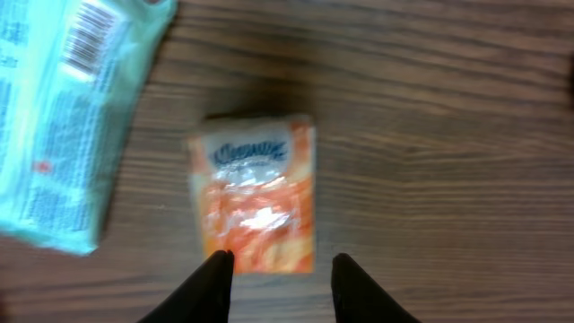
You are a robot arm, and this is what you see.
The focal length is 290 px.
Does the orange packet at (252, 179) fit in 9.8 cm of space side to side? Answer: yes
